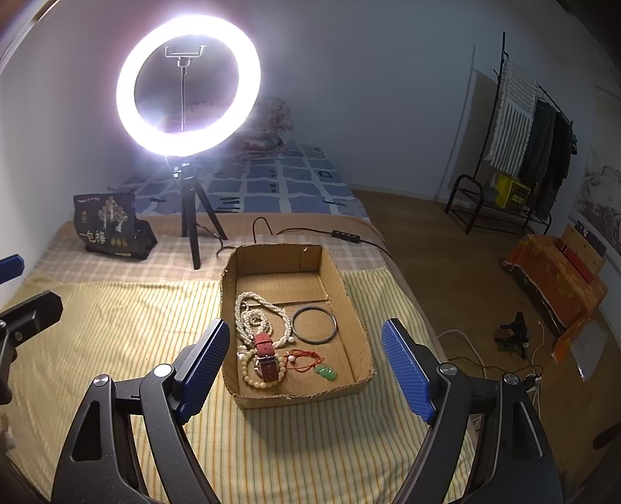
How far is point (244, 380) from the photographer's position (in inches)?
10.68

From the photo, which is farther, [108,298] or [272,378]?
[108,298]

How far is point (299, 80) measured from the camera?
1.238 m

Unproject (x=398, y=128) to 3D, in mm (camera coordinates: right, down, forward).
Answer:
(695, -964, 1496)

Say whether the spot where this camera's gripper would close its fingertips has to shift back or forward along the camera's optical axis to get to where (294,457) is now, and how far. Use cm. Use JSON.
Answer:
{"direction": "forward", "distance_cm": 7.4}

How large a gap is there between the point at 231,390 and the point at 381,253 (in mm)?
442

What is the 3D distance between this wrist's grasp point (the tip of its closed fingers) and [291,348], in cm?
21.1

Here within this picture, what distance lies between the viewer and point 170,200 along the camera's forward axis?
664 millimetres

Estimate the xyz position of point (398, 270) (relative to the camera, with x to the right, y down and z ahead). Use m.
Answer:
(0.214, 0.029, 0.523)

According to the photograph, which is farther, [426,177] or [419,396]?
[426,177]

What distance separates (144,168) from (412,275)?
1.440 m

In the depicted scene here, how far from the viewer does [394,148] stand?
1.601 m

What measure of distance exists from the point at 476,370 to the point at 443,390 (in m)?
0.884

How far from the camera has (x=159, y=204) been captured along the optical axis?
2.106 feet

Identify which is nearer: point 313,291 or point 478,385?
point 478,385

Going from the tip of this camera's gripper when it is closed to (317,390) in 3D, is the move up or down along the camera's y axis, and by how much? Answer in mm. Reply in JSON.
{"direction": "down", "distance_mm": 134}

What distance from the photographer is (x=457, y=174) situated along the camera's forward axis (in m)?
1.735

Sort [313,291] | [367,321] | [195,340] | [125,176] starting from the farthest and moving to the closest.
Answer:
[125,176], [313,291], [367,321], [195,340]

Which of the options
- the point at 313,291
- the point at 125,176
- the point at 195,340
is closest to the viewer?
the point at 195,340

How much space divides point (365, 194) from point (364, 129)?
0.500 meters

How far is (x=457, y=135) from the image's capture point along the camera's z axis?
4.958ft

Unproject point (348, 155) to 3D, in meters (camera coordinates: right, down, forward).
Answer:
(0.314, -0.752, 1.620)

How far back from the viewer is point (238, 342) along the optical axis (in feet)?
1.047

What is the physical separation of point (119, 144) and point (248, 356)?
3.464 feet

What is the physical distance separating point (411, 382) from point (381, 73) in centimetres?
180.7

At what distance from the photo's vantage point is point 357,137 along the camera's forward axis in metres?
1.538

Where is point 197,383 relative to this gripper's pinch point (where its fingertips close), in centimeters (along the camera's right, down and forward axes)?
(-3.9, 0.8, -6.0)
